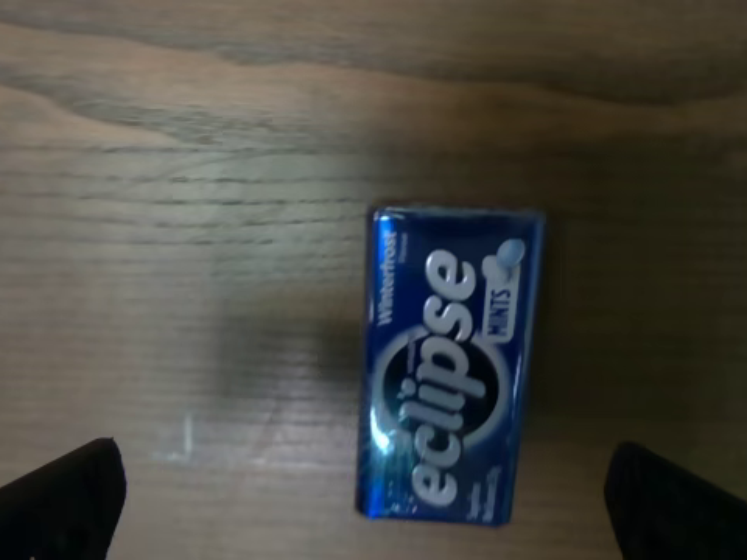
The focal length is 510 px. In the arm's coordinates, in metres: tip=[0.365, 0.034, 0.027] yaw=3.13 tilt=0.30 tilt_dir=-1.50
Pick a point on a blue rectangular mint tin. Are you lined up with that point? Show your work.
Blue rectangular mint tin: at (453, 381)
Where the gripper would land: (373, 394)
Offset right in the image ~ 0.018 m
Offset up in the image ~ 0.004 m
Image right, in the arm's axes = (cos(yaw), sin(yaw)) = (cos(3.13), sin(3.13)) = (-1.000, 0.012)
Image up, in the arm's axes = (-sin(yaw), cos(yaw)) = (-0.012, -1.000)
Move = offset right * image right + offset up * image up = 0.018 * (-1.000, 0.012) + 0.004 * (-0.012, -1.000) = (-0.018, -0.004) m
Goal = tip + move = (0.365, 0.034) + (-0.018, -0.004) = (0.347, 0.030) m
Length of the move = sqrt((-0.018)**2 + (-0.004)**2) = 0.018 m
Lined up (within 0.02 m)? 0.018 < 0.02, so yes
